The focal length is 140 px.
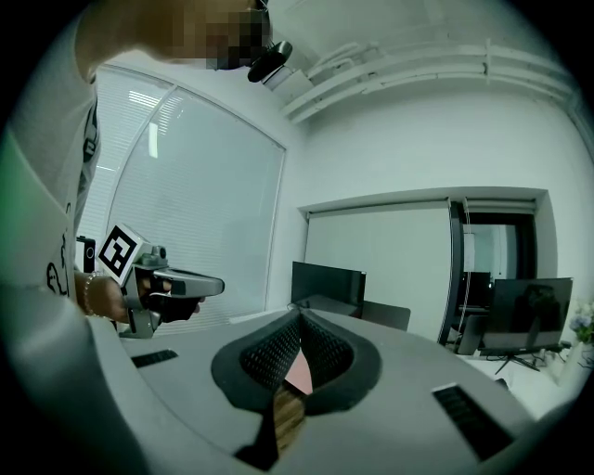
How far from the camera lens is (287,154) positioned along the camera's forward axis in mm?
1513

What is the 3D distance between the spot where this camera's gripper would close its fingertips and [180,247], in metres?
1.034

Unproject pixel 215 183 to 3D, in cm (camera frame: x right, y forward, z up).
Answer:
(-63.9, 96.2, 42.2)

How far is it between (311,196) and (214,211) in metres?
0.952

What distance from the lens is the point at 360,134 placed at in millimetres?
1223

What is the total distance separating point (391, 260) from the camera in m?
0.991

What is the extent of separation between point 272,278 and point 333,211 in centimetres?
93.1

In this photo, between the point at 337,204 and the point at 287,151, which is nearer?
the point at 337,204

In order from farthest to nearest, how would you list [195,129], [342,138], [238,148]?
1. [342,138]
2. [238,148]
3. [195,129]

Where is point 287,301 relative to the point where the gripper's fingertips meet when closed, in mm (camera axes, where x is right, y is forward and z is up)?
(-110, 1359, -651)

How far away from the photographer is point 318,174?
1473 millimetres

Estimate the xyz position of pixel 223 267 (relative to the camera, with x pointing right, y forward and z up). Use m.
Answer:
(-0.585, 1.012, -0.238)

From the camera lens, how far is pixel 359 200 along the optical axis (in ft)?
3.740

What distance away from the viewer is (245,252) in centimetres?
115.8

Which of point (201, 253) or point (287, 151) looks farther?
point (287, 151)

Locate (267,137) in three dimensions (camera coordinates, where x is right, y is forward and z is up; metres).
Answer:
(-0.326, 1.317, 1.082)

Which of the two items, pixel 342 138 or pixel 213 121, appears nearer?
pixel 213 121

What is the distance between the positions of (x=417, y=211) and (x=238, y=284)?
5.208 feet

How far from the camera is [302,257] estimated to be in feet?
5.356

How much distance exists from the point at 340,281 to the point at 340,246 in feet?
1.586

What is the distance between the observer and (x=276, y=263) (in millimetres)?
1384

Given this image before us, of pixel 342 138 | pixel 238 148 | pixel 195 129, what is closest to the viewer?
pixel 195 129

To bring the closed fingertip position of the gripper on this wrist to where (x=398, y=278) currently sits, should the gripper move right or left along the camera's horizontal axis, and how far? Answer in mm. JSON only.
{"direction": "right", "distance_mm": 788}

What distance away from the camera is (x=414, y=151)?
85.5 centimetres

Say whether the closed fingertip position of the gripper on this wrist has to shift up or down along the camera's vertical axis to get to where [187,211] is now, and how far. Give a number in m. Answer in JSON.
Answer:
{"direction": "up", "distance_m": 0.235}

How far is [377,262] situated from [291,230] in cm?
91.0

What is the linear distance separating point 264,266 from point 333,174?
1.145m
